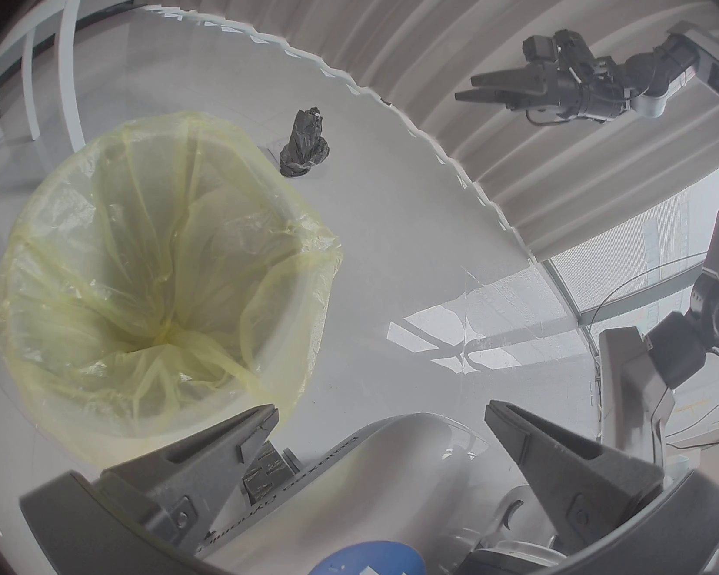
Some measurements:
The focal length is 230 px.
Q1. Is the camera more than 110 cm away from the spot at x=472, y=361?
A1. No.

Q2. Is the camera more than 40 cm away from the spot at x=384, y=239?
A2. Yes.

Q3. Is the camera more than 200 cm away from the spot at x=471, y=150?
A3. No.

